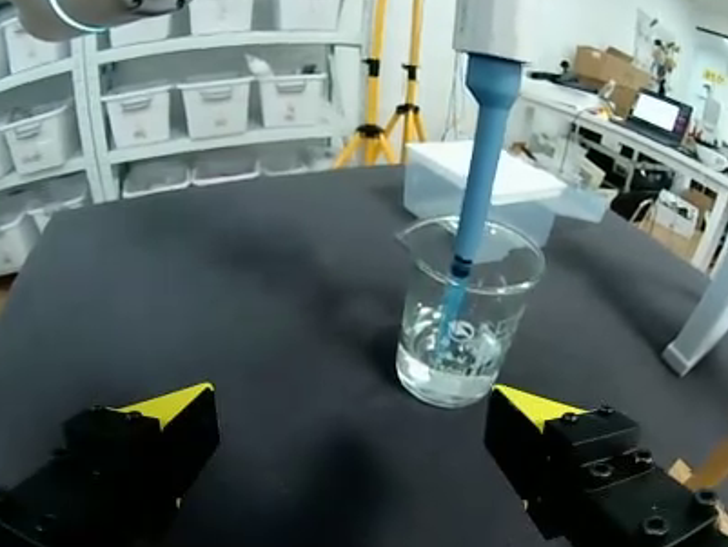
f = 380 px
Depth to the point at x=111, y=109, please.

Around 114.0 cm

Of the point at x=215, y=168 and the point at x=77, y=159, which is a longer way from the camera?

The point at x=215, y=168

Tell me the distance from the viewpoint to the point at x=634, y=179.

Around 247.0 cm

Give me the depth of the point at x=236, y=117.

Around 137.1 cm

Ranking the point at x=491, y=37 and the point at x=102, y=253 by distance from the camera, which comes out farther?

The point at x=102, y=253

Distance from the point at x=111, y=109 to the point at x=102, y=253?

Around 127.7 cm

